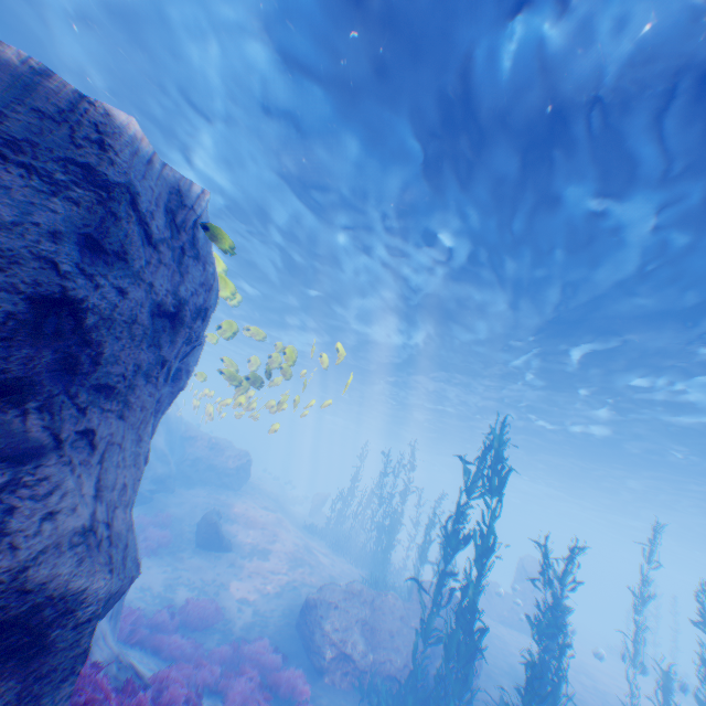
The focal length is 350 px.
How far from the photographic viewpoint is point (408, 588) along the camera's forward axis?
16141 mm

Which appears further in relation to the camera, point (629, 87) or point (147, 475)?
point (147, 475)

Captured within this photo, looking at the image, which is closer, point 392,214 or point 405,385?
point 392,214

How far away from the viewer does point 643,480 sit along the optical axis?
26.8 metres

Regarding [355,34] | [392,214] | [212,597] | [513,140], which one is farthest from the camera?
[212,597]

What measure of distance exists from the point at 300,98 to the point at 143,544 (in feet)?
58.4

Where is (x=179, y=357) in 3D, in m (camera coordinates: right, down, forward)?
(-2.83, 0.08, 5.74)

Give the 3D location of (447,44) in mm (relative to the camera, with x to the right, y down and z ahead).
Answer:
(1998, -6530, 7477)

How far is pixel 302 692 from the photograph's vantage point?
30.9ft

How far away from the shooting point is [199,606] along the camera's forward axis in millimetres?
12750

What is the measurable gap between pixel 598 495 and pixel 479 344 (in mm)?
29804

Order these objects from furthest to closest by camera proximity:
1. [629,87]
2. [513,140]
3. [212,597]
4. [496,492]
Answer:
[212,597]
[496,492]
[513,140]
[629,87]

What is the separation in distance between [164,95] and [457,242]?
1086cm

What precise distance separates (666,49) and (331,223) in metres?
10.1

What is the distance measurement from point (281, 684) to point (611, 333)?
1577cm

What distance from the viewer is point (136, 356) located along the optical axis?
179 inches

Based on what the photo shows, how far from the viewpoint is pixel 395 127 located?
31.3ft

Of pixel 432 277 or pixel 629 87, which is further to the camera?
pixel 432 277

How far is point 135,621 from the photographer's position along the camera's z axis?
401 inches

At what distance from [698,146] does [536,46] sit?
4.01 m

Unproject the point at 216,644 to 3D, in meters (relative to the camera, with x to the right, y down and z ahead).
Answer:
(-4.47, 9.57, 11.58)

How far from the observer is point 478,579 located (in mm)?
9836

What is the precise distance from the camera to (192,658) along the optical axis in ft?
33.5
